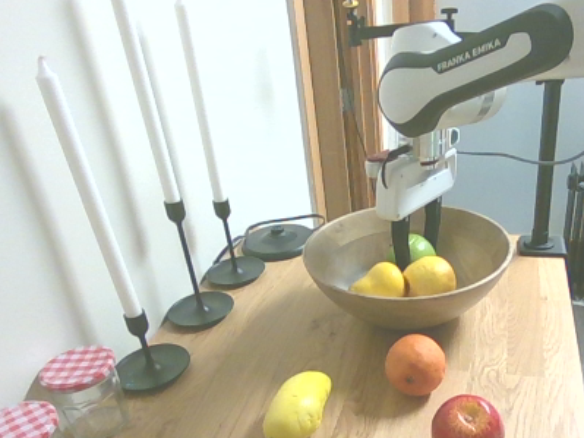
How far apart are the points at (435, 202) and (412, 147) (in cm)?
13.3
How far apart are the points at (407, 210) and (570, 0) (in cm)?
35.4
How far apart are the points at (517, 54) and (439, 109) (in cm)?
10.9
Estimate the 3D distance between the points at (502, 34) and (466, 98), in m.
0.08
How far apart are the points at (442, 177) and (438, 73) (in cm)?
27.8
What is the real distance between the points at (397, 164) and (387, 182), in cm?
2.8
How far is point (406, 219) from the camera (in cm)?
85.2
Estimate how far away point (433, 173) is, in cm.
88.5
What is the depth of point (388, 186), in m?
0.80
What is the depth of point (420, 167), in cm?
84.3
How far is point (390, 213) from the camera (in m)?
0.81
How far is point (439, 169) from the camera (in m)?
0.90
